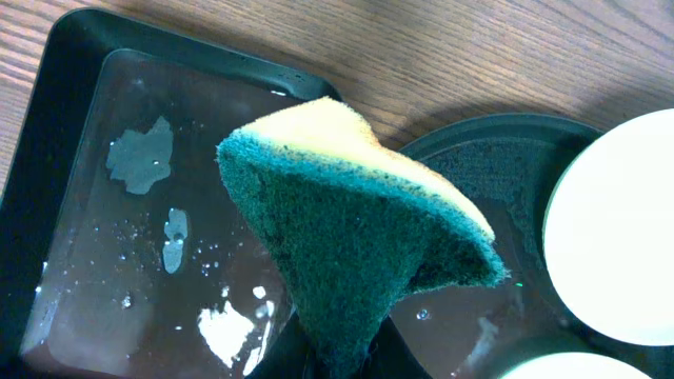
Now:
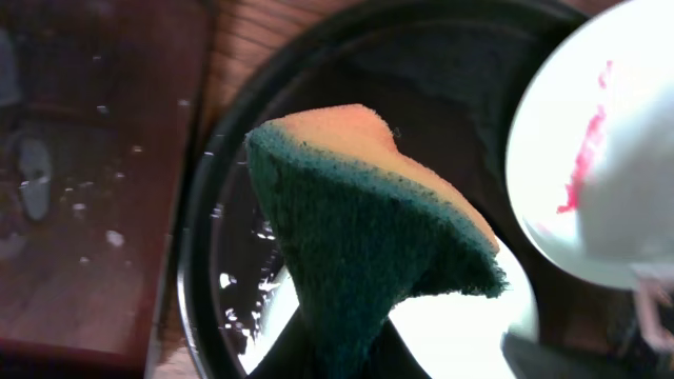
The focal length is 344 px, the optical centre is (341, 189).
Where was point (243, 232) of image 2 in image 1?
hidden
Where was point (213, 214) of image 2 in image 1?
hidden
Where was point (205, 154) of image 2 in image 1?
hidden
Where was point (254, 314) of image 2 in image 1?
hidden
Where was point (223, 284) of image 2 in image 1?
hidden
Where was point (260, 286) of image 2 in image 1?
hidden
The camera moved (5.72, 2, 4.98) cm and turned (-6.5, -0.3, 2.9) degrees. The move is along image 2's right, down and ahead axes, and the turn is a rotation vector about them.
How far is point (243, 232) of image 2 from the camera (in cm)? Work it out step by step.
Match in image 1: hidden, so can't triangulate
Depth ≈ 22.2 cm
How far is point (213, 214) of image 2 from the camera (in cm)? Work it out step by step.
Match in image 1: hidden, so can't triangulate
Depth ≈ 21.2 cm
